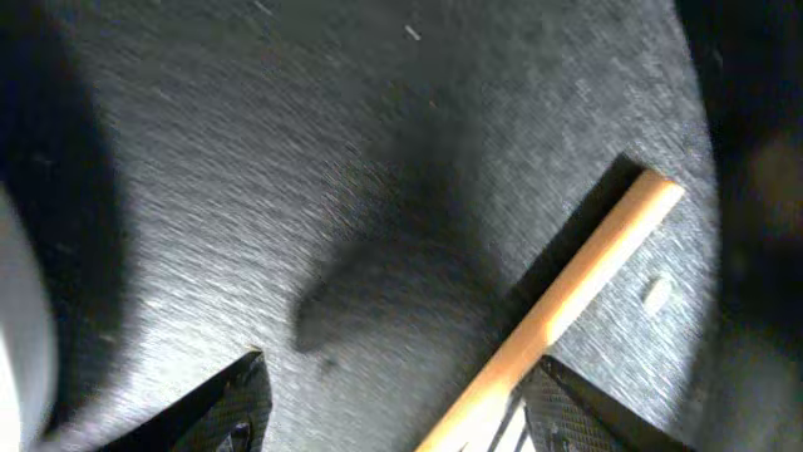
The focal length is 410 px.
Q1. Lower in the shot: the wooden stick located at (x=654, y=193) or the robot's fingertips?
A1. the robot's fingertips

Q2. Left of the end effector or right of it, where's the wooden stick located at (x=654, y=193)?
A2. right

